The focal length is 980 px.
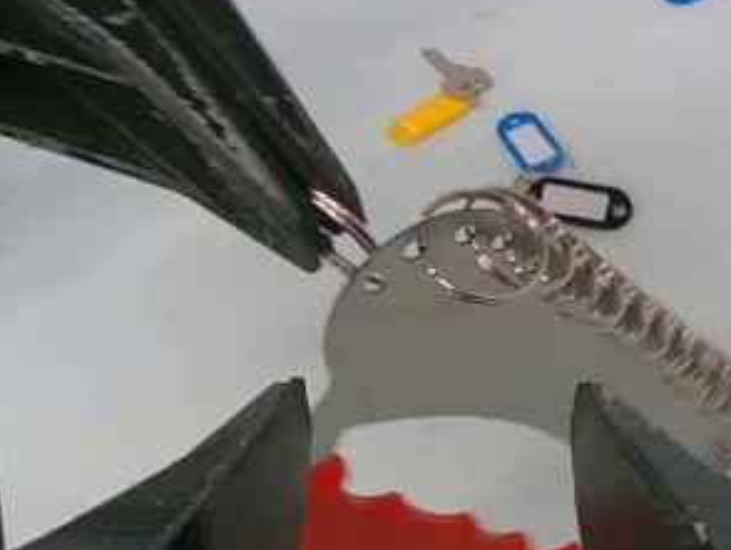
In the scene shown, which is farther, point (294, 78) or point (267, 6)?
point (267, 6)

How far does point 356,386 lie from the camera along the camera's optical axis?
6.61 inches

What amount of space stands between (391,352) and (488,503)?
21.7 cm

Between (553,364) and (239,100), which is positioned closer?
(239,100)

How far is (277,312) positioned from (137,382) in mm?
71

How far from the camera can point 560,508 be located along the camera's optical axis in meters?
0.356

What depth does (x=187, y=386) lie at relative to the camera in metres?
0.444

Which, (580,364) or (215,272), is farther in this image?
(215,272)

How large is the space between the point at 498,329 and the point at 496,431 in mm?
222

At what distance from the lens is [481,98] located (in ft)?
1.654

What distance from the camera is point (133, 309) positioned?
48.3cm

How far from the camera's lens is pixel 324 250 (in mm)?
152

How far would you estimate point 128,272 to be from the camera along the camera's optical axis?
50.1 centimetres

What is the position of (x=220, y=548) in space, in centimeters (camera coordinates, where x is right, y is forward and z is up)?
(-1.4, 9.4, -2.6)

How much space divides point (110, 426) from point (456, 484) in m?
0.164

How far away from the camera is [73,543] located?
88 millimetres

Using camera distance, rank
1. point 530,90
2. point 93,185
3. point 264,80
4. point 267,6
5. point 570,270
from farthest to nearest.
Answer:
1. point 267,6
2. point 93,185
3. point 530,90
4. point 570,270
5. point 264,80

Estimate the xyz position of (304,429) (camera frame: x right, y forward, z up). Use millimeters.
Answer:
(-9, 145, -23)

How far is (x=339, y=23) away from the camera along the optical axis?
578 mm

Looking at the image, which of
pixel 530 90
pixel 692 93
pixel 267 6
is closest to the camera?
pixel 692 93

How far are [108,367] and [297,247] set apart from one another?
0.337 m

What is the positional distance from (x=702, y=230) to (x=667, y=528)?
0.353 meters

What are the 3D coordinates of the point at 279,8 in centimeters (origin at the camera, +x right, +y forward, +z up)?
(-5.2, 60.4, 16.3)
